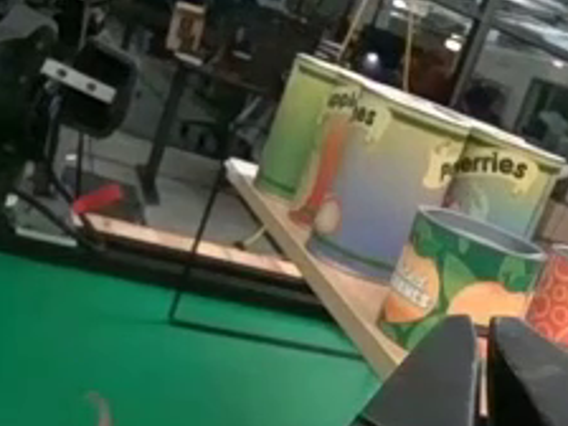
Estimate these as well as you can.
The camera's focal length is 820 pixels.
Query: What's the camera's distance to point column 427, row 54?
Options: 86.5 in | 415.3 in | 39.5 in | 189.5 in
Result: 189.5 in
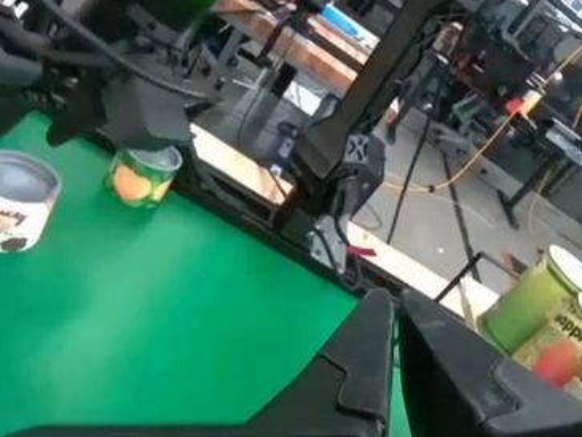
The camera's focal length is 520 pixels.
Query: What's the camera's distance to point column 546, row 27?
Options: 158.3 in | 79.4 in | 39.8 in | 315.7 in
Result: 158.3 in
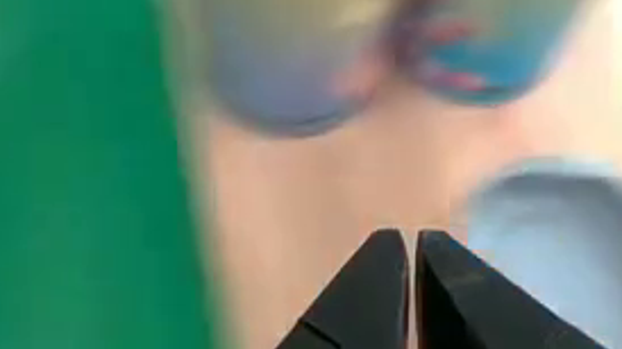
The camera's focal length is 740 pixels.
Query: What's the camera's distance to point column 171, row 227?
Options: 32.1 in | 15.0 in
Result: 15.0 in
